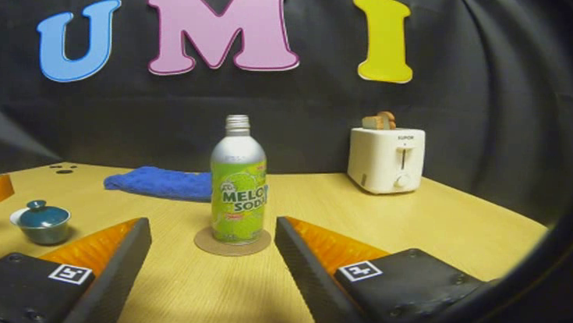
Give the pixel coordinates of a wooden table.
(x=210, y=304)

What's the camera depth reading for pixel (x=146, y=192)? Tell me briefly.
Pixel (x=146, y=192) sits 446 mm from the camera.

Q: distance between pixel (x=420, y=146) and pixel (x=123, y=101)? Use a full sentence.
The direct distance between pixel (x=420, y=146) and pixel (x=123, y=101) works out to 745 mm.

Point to a white toaster, then give the depth in mm.
(x=386, y=158), 497 mm

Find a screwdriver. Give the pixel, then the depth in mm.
I can't answer that: there isn't a screwdriver in the photo.

If I'm looking through this camera, how far away is the round cork coaster? Use a full sentence.
Relative to the camera, the round cork coaster sits at a depth of 296 mm.

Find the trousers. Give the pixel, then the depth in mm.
This photo doesn't show any trousers.

